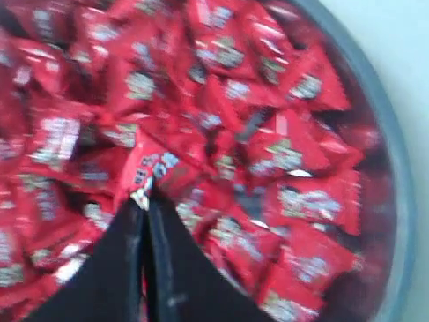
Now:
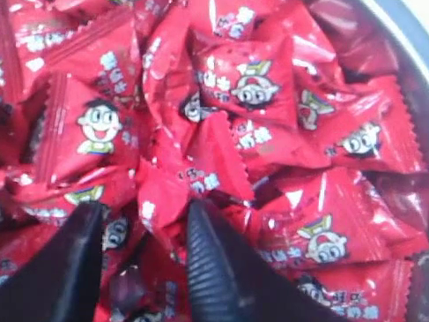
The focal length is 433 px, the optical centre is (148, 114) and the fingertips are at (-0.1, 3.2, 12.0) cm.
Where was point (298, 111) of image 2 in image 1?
[261, 71]
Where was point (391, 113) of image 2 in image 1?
[322, 69]
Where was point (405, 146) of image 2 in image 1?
[335, 91]
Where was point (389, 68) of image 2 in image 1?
[320, 41]
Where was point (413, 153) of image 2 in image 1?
[341, 95]
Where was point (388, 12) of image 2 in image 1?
[310, 5]
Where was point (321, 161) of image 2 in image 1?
[281, 103]
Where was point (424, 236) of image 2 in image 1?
[361, 153]
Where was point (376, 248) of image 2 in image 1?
[323, 160]
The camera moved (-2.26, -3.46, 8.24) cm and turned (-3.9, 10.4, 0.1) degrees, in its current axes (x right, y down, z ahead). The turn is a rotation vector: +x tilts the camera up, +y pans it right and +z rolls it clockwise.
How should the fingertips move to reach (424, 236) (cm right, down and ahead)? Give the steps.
In image 1: (361, 153)
Lens distortion: small
With the camera's turn undone = (361, 153) rotated by (3.9, -10.4, -0.1) degrees = (270, 121)
Shift in x = 270 - 424 = -154 px
Pixels from centre = 270 - 148 = 122 px
Depth = (focal length * move right - pixels from centre * move ahead) / shift = (433 * (-2.26) - 122 * 8.24) / (-154) = (-978.58 - 1005.28) / (-154) = -1983.86 / (-154) = 12.9 cm
Right of the camera = (x - centre x) * depth / focal length = (424 - 148) * 12.9 / 433 = 8.2 cm
Down from the camera = (y - centre y) * depth / focal length = (236 - 114) * 12.9 / 433 = 3.6 cm
Offset = (right, down, depth) - fingertips = (8.2, 3.6, 12.9) - (-0.1, 3.2, 12.0) = (8.3, 0.4, 0.9) cm
Is that point where the fingertips would close? no
